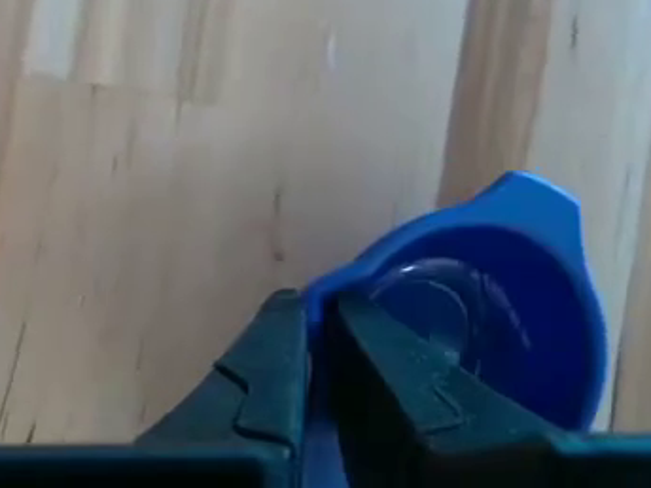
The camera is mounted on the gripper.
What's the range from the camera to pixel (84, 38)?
4.6 inches
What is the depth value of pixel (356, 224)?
5.0 inches
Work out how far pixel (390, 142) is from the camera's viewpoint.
5.0 inches
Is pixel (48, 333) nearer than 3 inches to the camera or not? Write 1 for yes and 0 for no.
0
